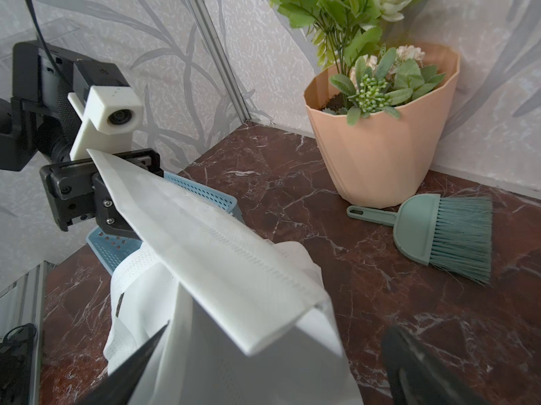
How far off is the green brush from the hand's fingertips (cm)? 33.0
